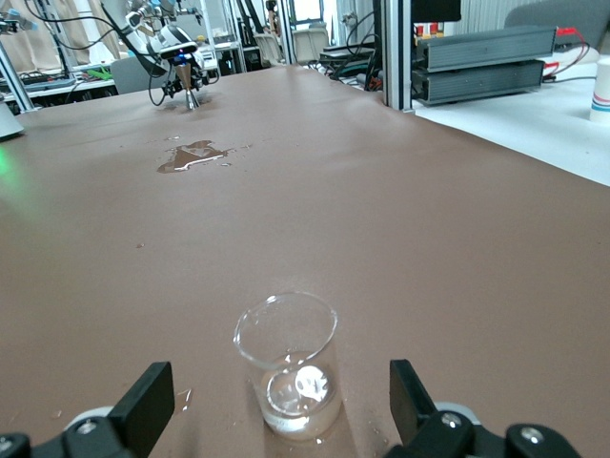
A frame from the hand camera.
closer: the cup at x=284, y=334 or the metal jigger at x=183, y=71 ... the cup
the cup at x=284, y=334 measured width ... 6 cm
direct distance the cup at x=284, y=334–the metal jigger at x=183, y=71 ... 98 cm
